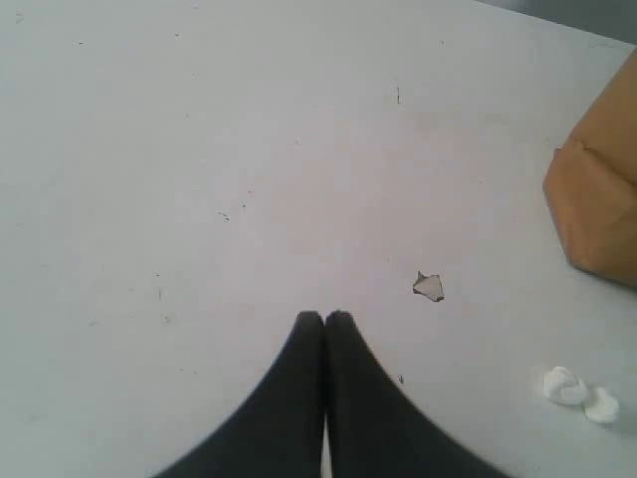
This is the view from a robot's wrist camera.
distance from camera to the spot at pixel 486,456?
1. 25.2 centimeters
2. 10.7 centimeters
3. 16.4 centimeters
1
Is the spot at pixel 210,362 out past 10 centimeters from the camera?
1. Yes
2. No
1
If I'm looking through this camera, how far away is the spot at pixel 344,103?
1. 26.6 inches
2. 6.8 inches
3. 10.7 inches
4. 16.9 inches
4
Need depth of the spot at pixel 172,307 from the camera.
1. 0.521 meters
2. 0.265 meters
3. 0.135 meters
2
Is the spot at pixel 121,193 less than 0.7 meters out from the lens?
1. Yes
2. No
1
